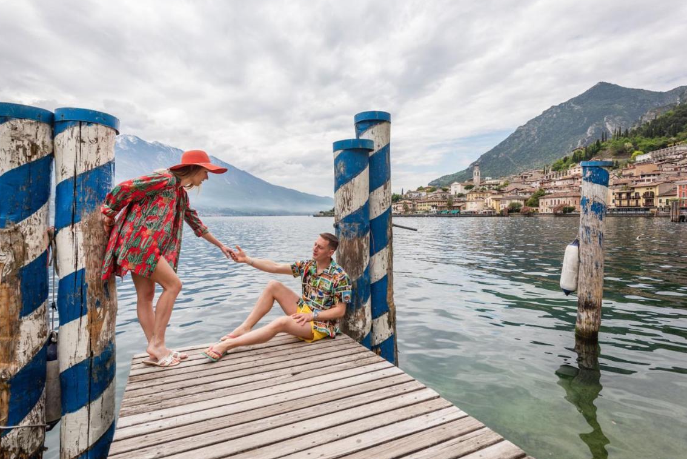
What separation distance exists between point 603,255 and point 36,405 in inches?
324

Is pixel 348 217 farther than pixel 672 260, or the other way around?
pixel 672 260

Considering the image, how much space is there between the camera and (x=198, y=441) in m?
2.54

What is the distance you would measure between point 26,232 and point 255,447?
2353 millimetres

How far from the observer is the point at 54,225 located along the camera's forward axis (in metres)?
3.12

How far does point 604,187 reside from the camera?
22.0 ft

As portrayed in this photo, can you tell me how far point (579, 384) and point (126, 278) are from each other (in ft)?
55.6

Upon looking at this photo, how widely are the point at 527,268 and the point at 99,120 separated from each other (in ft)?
58.7

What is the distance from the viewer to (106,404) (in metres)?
3.26

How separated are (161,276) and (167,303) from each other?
29 cm

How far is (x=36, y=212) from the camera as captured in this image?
9.35 feet

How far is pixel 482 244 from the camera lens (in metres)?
30.3

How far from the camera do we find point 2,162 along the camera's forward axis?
269cm

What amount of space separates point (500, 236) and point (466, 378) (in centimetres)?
3532

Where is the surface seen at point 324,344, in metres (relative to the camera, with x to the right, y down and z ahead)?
(-0.23, 1.36, 4.44)

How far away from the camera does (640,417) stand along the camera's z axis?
5139mm

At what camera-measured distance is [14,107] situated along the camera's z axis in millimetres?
2720

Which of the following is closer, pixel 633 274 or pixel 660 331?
pixel 660 331

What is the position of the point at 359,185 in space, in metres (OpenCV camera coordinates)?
(0.20, -0.54, 4.64)

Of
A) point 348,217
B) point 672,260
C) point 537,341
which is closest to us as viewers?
point 348,217

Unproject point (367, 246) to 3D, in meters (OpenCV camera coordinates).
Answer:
(0.30, 0.21, 4.74)

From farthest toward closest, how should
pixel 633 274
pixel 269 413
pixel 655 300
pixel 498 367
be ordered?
pixel 633 274, pixel 655 300, pixel 498 367, pixel 269 413

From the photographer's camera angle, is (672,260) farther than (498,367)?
Yes
